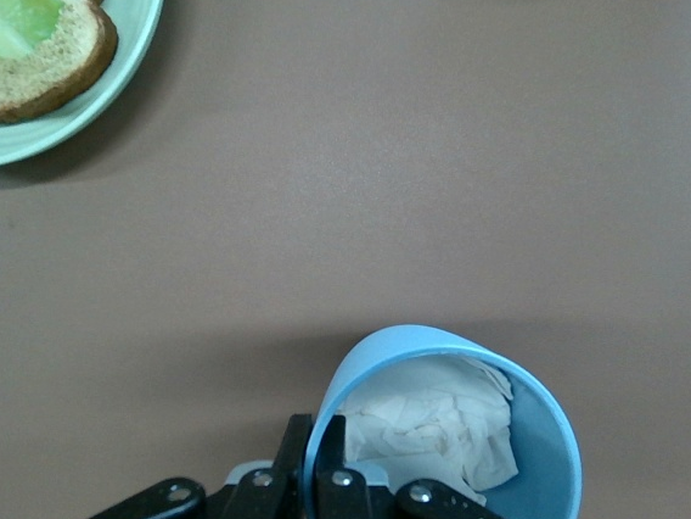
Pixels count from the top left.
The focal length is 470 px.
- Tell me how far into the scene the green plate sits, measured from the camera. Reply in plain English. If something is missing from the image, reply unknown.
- I'd say 20.8 centimeters.
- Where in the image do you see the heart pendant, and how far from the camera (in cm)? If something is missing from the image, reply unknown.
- unknown
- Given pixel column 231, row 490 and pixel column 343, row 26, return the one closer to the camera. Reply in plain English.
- Pixel column 231, row 490 is in front.
